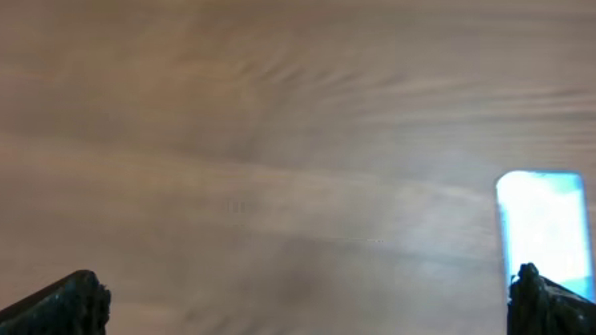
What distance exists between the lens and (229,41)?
0.52m

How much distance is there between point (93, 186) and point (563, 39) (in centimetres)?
56.1

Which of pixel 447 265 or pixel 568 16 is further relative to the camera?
pixel 568 16

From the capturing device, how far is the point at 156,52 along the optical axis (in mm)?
536

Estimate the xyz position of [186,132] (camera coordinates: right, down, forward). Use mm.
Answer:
(-129, -42, 508)

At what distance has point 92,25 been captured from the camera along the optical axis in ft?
1.83

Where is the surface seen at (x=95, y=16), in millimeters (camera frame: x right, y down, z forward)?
(-266, -198, 561)

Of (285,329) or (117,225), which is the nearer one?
(285,329)

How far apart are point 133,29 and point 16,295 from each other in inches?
13.39

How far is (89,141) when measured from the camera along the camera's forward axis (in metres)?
0.52

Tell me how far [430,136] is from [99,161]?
1.258 feet

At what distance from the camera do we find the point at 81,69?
21.54 inches

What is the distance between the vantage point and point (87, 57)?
550 millimetres

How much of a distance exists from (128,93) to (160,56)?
2.37 inches

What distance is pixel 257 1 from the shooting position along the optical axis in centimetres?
52.9

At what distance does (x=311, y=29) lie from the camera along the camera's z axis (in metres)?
0.51

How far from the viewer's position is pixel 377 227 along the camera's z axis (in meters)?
0.45

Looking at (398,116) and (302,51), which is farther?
(302,51)

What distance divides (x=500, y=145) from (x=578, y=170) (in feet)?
0.26

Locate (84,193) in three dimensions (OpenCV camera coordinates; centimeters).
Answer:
(-24.9, 3.0, 51.2)

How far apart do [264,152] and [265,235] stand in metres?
0.09
